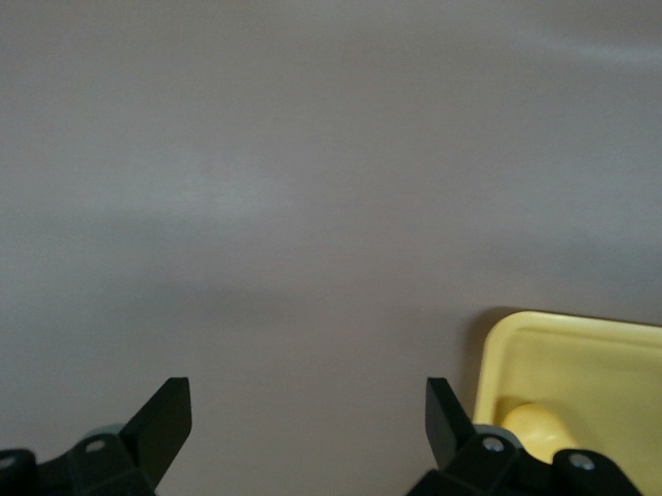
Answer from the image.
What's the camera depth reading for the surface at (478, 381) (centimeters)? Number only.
38.7

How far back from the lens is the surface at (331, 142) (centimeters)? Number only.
40.2

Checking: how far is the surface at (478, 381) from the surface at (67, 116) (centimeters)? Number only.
52.7

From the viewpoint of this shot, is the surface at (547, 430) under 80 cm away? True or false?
true

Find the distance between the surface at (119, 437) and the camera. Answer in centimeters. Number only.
11.4

